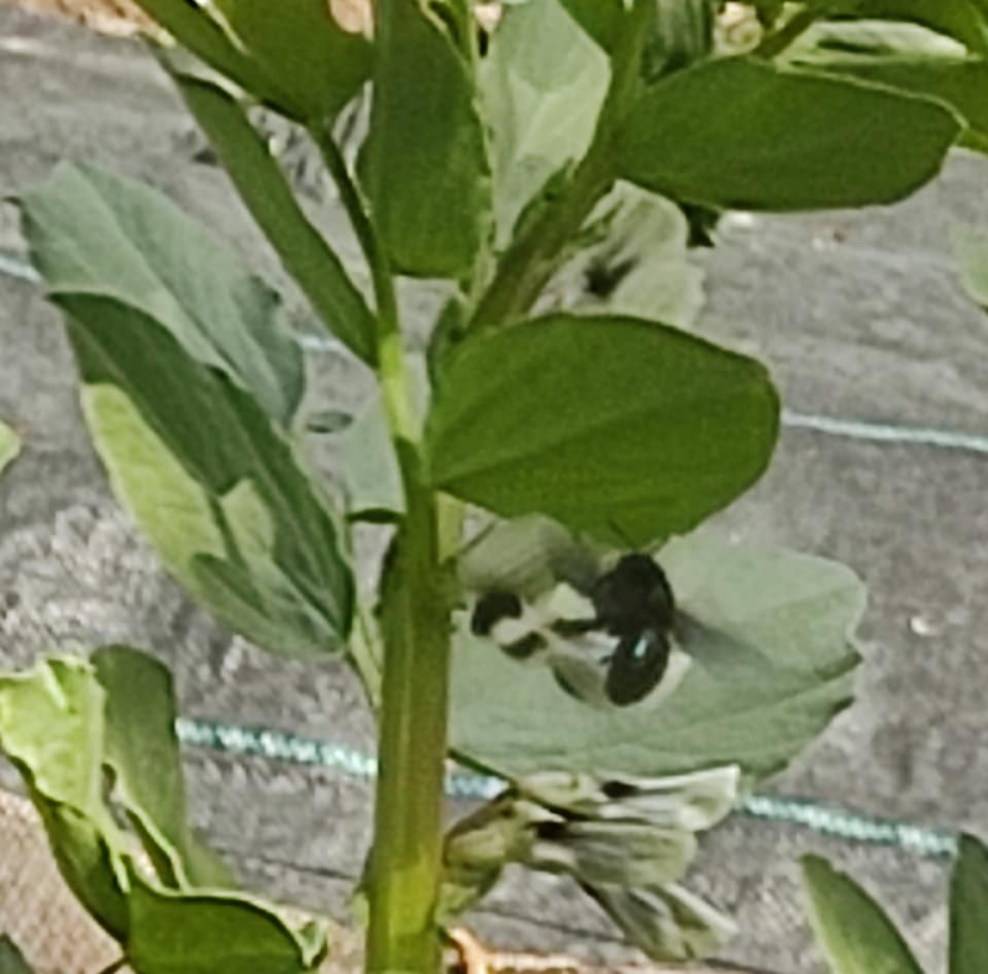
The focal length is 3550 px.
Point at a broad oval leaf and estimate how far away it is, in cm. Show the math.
Location: (715, 700)
Edges: (456, 748), (856, 622)
Span in pixels = sqrt((856 - 456)^2 + (748 - 622)^2) = 419 px
Actual span ≈ 6.4 cm
Distance from the camera = focal length * actual span / span in pixels = 3550 * 6.4 / 419 = 54.2 cm
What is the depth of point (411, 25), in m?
0.451
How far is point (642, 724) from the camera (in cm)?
54.7
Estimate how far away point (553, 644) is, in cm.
51.3
